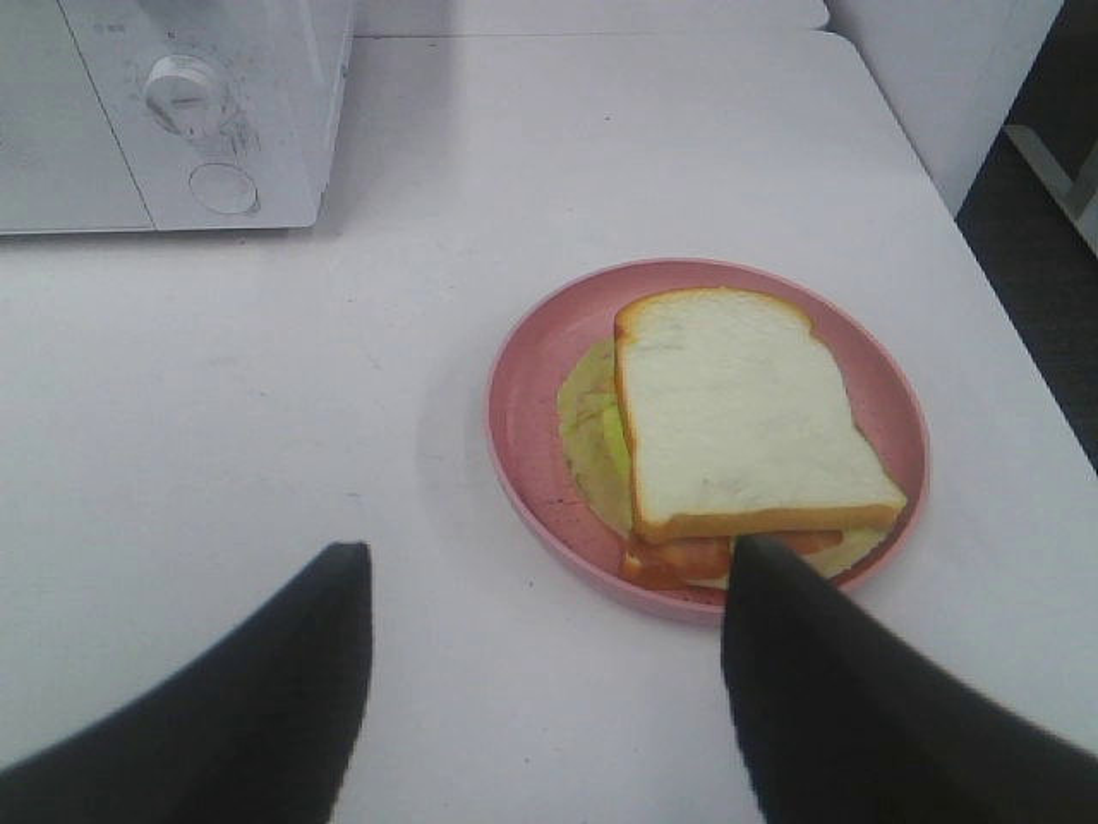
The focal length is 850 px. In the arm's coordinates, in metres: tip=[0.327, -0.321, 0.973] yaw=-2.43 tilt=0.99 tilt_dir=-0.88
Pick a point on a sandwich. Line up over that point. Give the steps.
Sandwich: pixel (738, 414)
Going straight down, the gripper lands: below the picture
Offset right in the picture ≈ 0.094 m
Offset up in the picture ≈ 0.162 m
Picture right, in the arm's axes = (cos(yaw), sin(yaw)) = (cos(-2.43), sin(-2.43)) = (-0.757, -0.653)
Picture up, in the arm's axes = (-sin(yaw), cos(yaw)) = (0.653, -0.757)
Move = offset right × picture right + offset up × picture up = 0.094 × (-0.757, -0.653) + 0.162 × (0.653, -0.757) = (0.035, -0.184) m
Goal = tip + move = (0.327, -0.321) + (0.035, -0.184) = (0.362, -0.505) m
Distance to move = √(0.035² + (-0.184)²) = 0.187 m
Lined up already (within 0.02 m)? 0.187 ≥ 0.02, so no
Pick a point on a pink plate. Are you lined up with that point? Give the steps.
Pink plate: pixel (534, 368)
Going straight down, the gripper lands: below the picture
Offset right in the picture ≈ 0.007 m
Offset up in the picture ≈ 0.219 m
Picture right, in the arm's axes = (cos(yaw), sin(yaw)) = (cos(-2.43), sin(-2.43)) = (-0.757, -0.653)
Picture up, in the arm's axes = (-sin(yaw), cos(yaw)) = (0.653, -0.757)
Move = offset right × picture right + offset up × picture up = 0.007 × (-0.757, -0.653) + 0.219 × (0.653, -0.757) = (0.138, -0.170) m
Goal = tip + move = (0.327, -0.321) + (0.138, -0.170) = (0.465, -0.491) m
Distance to move = √(0.138² + (-0.170)²) = 0.219 m
Lined up (within 0.02 m)? 0.219 ≥ 0.02, so no
